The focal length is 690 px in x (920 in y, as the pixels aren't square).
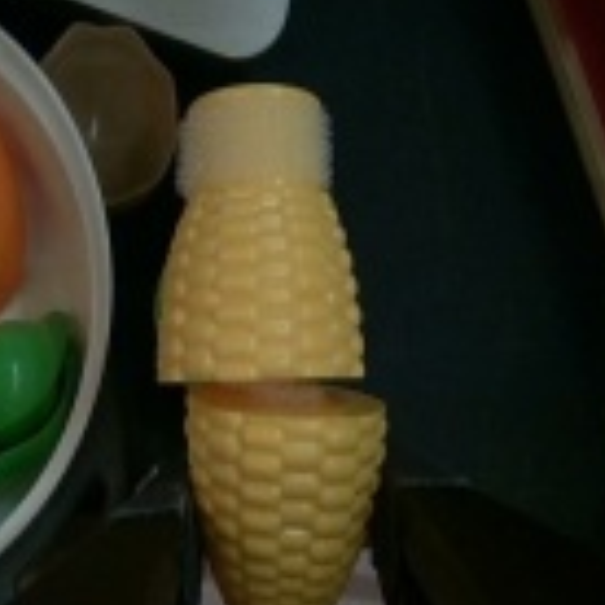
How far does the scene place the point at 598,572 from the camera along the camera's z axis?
88 millimetres

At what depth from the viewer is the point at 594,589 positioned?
0.275ft

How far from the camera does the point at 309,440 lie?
115 millimetres

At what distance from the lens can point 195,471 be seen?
12.4 centimetres
